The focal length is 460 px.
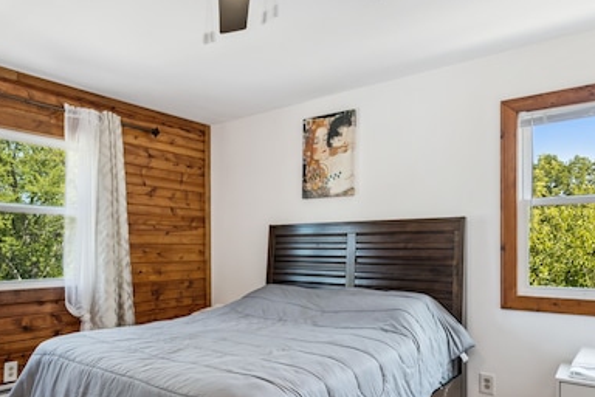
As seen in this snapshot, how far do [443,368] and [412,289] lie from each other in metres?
0.61

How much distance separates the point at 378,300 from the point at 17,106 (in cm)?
275

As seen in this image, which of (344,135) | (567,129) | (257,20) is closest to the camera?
(257,20)

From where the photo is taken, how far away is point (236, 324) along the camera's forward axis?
2.69 meters

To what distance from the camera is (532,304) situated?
9.42ft

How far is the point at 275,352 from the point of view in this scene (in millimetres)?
1962

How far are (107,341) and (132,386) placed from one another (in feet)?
1.83

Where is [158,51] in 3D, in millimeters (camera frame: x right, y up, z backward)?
(-876, 903, -2861)

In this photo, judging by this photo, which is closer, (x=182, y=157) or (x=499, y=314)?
(x=499, y=314)

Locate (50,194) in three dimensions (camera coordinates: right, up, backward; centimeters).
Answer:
(-184, 3, -319)

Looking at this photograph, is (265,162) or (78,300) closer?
(78,300)

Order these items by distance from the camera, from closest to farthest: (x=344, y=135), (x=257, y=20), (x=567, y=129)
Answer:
(x=257, y=20) < (x=567, y=129) < (x=344, y=135)

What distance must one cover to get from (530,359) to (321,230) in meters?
1.60

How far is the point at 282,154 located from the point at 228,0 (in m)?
2.28

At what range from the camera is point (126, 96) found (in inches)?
143

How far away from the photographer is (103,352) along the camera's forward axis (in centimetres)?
185

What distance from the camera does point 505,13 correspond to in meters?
2.64

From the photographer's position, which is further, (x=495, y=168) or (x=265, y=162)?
(x=265, y=162)

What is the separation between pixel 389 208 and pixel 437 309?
845 mm

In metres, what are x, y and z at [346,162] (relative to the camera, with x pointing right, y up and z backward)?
(0.35, 0.26, -3.64)

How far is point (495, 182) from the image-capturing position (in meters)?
3.07

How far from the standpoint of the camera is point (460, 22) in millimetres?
2707

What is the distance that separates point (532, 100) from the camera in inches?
118
